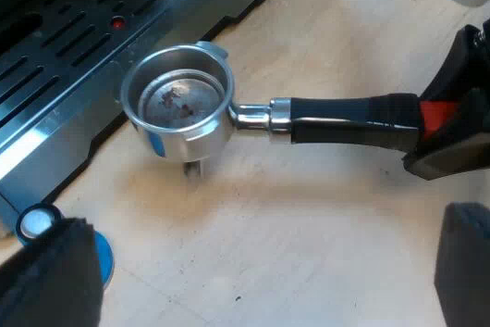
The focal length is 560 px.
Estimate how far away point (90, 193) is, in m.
0.392
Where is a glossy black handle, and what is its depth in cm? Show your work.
Pixel: (387, 121)
Endpoints: (291, 122), (422, 122)
Size in the image = 422 - 291 = 131 px
Real size ≈ 7.0 cm
Distance from the camera = focal length · real size / size in the image = 560 · 7.0 / 131 = 29.9 cm
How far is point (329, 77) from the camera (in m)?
0.450
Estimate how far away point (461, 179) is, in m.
0.393
